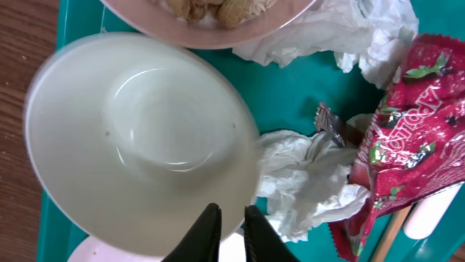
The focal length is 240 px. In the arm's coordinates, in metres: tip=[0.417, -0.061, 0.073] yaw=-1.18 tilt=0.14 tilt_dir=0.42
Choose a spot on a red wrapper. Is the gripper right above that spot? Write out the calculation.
Red wrapper: at (409, 164)
Going straight down, the gripper lands at: (232, 162)
Error right in the picture ≈ 0.086 m
Error up in the picture ≈ 0.012 m
Picture right, in the arm's axes = (cos(yaw), sin(yaw)) = (cos(-1.18), sin(-1.18)) = (0.381, -0.925)
Picture up, in the arm's axes = (-sin(yaw), cos(yaw)) = (0.925, 0.381)
Move = error right × picture right + error up × picture up = 0.086 × (0.381, -0.925) + 0.012 × (0.925, 0.381) = (0.044, -0.075) m
Goal = tip + move = (0.417, -0.061) + (0.044, -0.075) = (0.461, -0.136) m
Distance to move = √(0.044² + (-0.075)²) = 0.087 m
Lined up (within 0.02 m)? 0.087 ≥ 0.02, so no
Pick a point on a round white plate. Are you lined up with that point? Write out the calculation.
Round white plate: at (141, 131)
Going straight down, the gripper lands at: (232, 162)
Error right in the picture ≈ -0.054 m
Error up in the picture ≈ 0.018 m
Picture right, in the arm's axes = (cos(yaw), sin(yaw)) = (cos(-1.18), sin(-1.18)) = (0.381, -0.925)
Picture up, in the arm's axes = (-sin(yaw), cos(yaw)) = (0.925, 0.381)
Move = error right × picture right + error up × picture up = -0.054 × (0.381, -0.925) + 0.018 × (0.925, 0.381) = (-0.004, 0.057) m
Goal = tip + move = (0.417, -0.061) + (-0.004, 0.057) = (0.413, -0.004) m
Distance to move = √((-0.004)² + 0.057²) = 0.057 m
Lined up (within 0.02 m)? 0.057 ≥ 0.02, so no
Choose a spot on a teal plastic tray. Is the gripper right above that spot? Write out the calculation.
Teal plastic tray: at (283, 92)
Going straight down, the gripper lands at: (232, 162)
Error right in the picture ≈ 0.032 m
Error up in the picture ≈ 0.039 m
Picture right, in the arm's axes = (cos(yaw), sin(yaw)) = (cos(-1.18), sin(-1.18)) = (0.381, -0.925)
Picture up, in the arm's axes = (-sin(yaw), cos(yaw)) = (0.925, 0.381)
Move = error right × picture right + error up × picture up = 0.032 × (0.381, -0.925) + 0.039 × (0.925, 0.381) = (0.048, -0.015) m
Goal = tip + move = (0.417, -0.061) + (0.048, -0.015) = (0.465, -0.076) m
Distance to move = √(0.048² + (-0.015)²) = 0.050 m
Lined up (within 0.02 m)? 0.050 ≥ 0.02, so no
